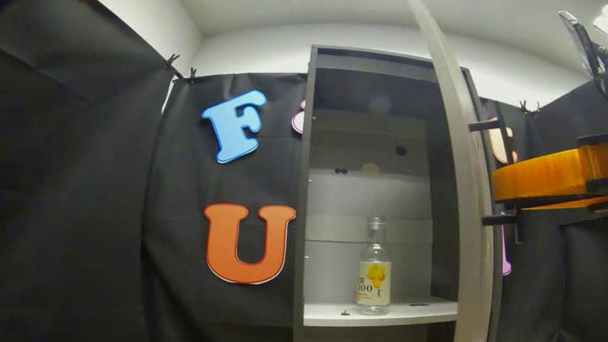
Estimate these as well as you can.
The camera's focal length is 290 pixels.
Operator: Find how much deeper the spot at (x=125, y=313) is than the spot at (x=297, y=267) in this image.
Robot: It's 25.9 cm farther away.
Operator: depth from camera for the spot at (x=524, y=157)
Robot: 97.5 cm.
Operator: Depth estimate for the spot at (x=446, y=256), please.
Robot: That's 57.6 cm.
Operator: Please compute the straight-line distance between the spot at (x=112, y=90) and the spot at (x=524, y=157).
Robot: I get 163.4 cm.
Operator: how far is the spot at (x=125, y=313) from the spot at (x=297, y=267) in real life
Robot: approx 70.8 cm
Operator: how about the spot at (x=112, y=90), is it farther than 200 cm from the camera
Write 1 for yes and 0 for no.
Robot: 0
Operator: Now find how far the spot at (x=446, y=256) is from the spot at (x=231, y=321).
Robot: 69.2 cm or so.
